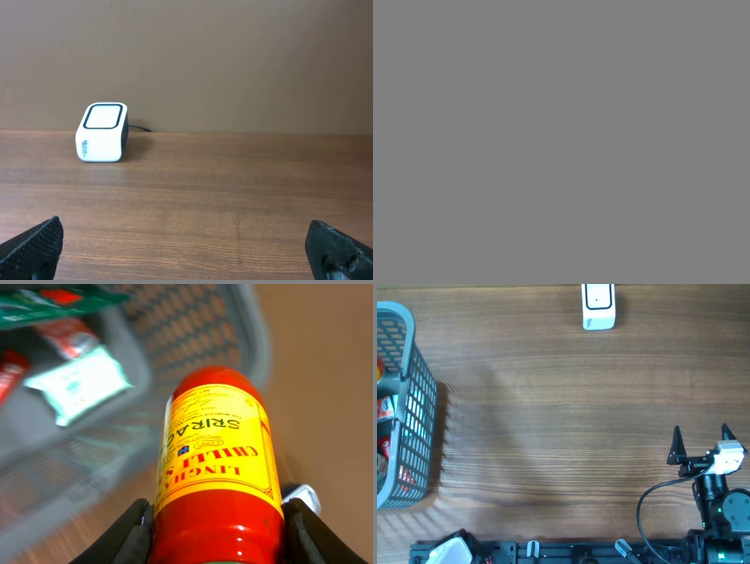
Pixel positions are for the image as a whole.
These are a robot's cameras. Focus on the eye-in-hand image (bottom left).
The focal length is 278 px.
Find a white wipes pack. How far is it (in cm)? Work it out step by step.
Pixel: (78, 386)
Endpoints: (66, 363), (92, 407)
Size in pixels = sqrt((92 - 66)^2 + (407 - 363)^2) = 51 px
Actual size ≈ 7.4 cm
Depth = focal length * actual size / size in pixels = 278 * 7.4 / 51 = 40.3 cm
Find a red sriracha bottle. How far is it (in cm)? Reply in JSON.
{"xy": [215, 467], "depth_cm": 9.0}
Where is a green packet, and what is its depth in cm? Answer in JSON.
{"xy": [32, 300], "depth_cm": 35.4}
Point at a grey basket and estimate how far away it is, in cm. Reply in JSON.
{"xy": [240, 322], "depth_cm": 35.7}
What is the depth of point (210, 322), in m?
0.39
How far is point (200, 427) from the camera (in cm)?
10.6
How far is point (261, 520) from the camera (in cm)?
8.0
